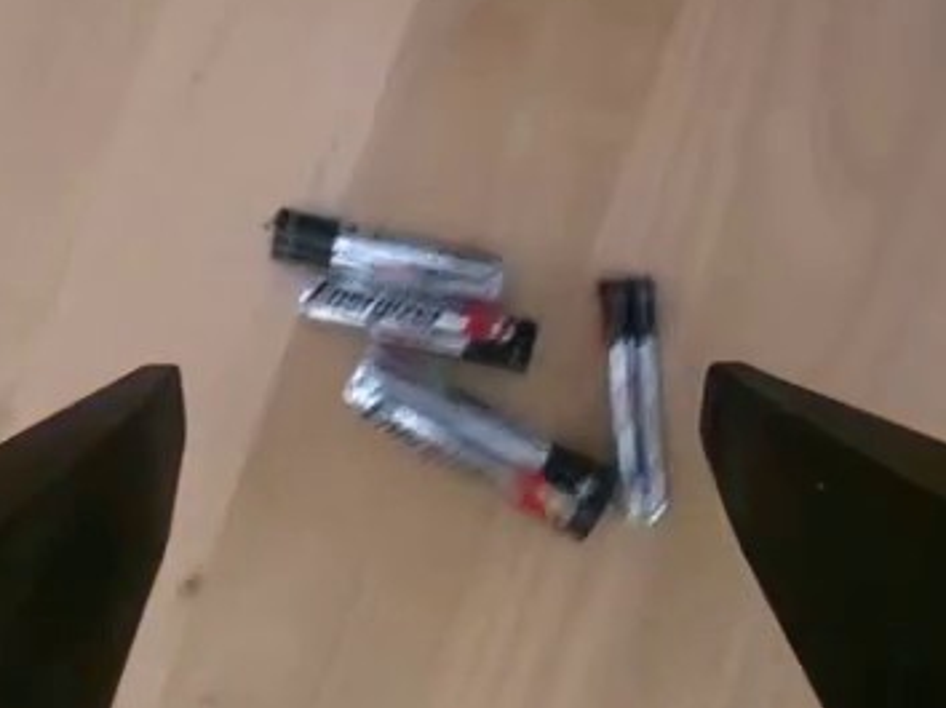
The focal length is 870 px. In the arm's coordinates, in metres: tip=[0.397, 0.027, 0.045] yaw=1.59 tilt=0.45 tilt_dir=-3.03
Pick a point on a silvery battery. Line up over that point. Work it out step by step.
Silvery battery: at (554, 484)
Where the gripper would land: (451, 389)
Error right in the image: about 0.018 m
Error up in the image: about -0.016 m
Image right, in the arm's axes = (cos(yaw), sin(yaw)) = (cos(1.59), sin(1.59)) = (-0.019, 1.000)
Image up, in the arm's axes = (-sin(yaw), cos(yaw)) = (-1.000, -0.019)
Move = error right * image right + error up * image up = 0.018 * (-0.019, 1.000) + (-0.016) * (-1.000, -0.019) = (0.016, 0.018) m
Target = tip + move = (0.397, 0.027) + (0.016, 0.018) = (0.413, 0.045) m
Distance to move = sqrt(0.016^2 + 0.018^2) = 0.024 m
Lined up already (within 0.02 m)? 0.024 >= 0.02, so no
